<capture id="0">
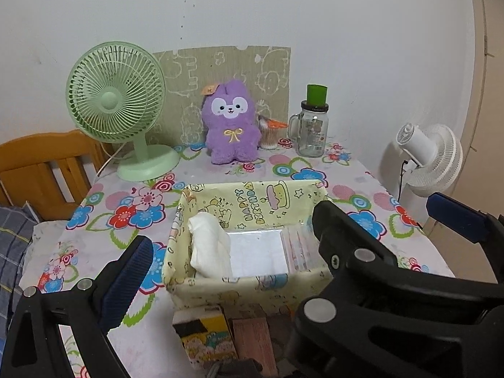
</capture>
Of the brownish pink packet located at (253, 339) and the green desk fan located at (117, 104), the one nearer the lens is the brownish pink packet.
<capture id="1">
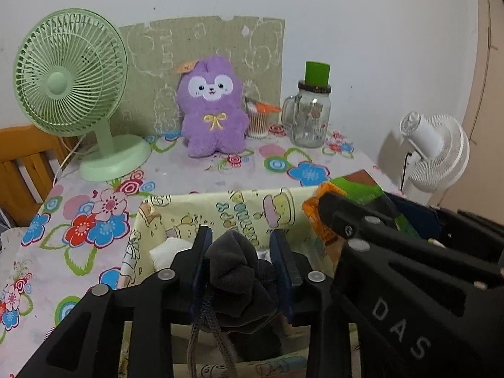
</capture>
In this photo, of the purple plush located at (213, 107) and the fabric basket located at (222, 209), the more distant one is the purple plush.
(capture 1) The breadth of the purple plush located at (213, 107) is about 128 mm.
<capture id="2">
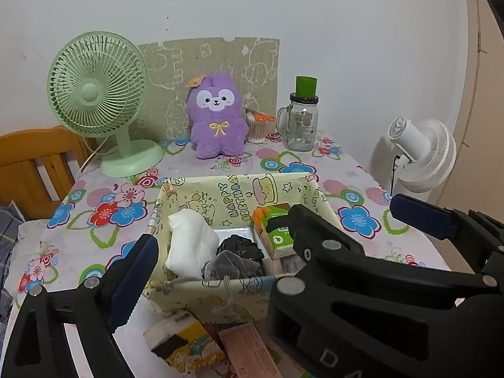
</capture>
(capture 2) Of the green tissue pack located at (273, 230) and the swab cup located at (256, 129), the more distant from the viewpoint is the swab cup.
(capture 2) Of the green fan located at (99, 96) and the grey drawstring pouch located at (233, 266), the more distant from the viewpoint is the green fan.
